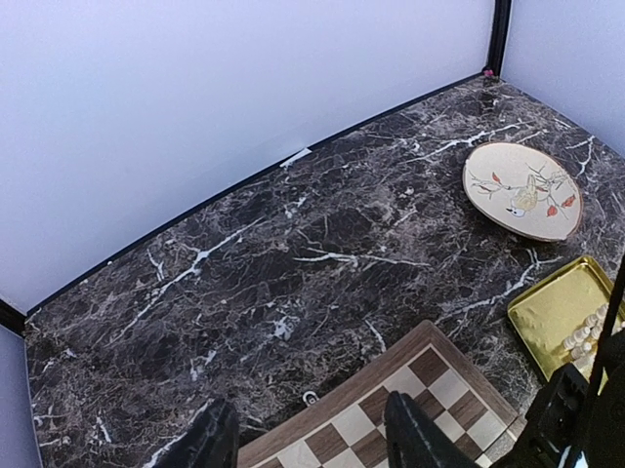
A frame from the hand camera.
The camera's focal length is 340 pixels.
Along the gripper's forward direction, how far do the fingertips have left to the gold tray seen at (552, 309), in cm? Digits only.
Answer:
19.6
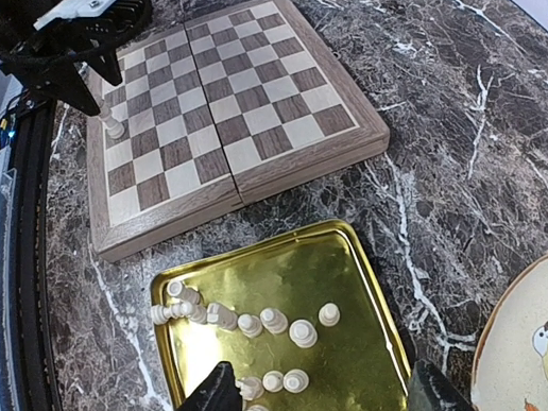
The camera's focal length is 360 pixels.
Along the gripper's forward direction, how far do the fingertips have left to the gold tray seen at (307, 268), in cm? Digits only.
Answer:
16.9
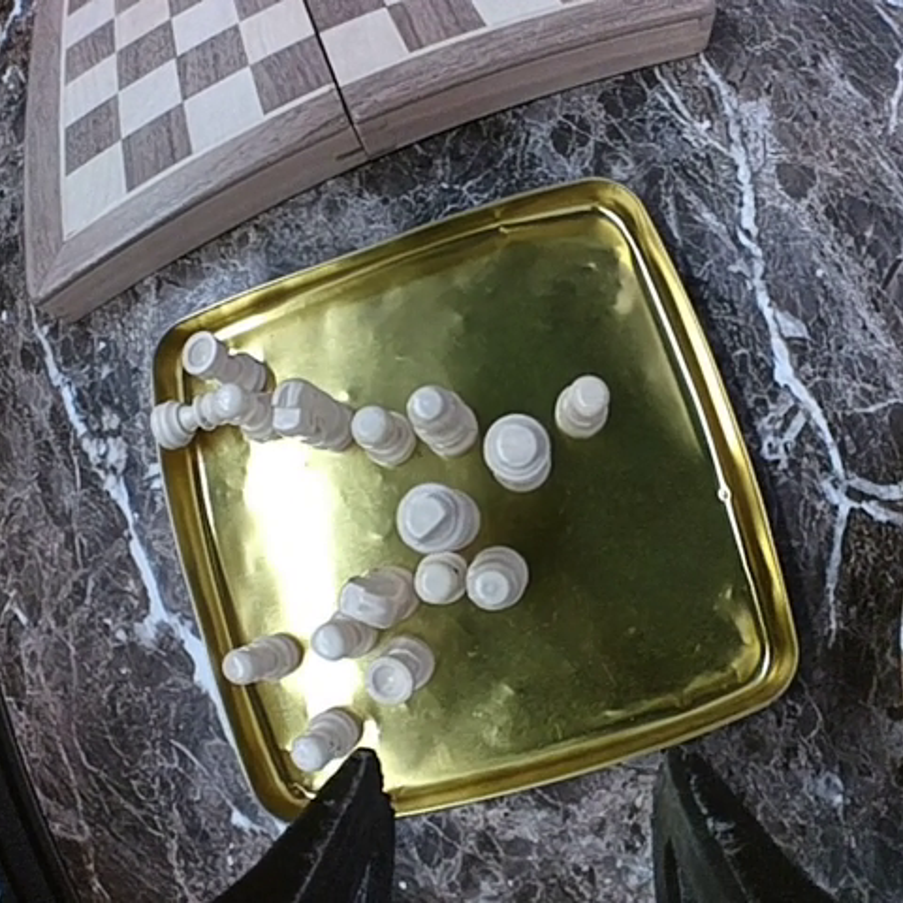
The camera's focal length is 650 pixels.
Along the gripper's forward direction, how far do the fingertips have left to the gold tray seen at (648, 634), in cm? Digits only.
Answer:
8.2
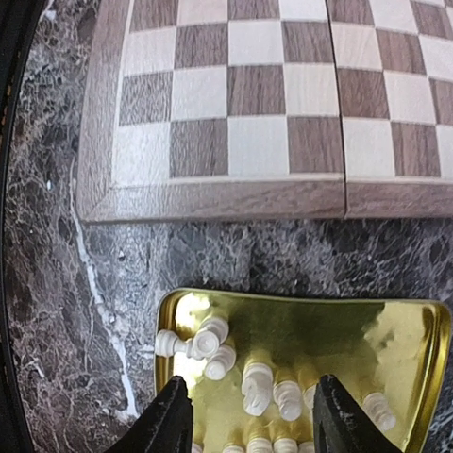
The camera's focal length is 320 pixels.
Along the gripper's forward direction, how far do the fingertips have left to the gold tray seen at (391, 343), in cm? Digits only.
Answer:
6.8
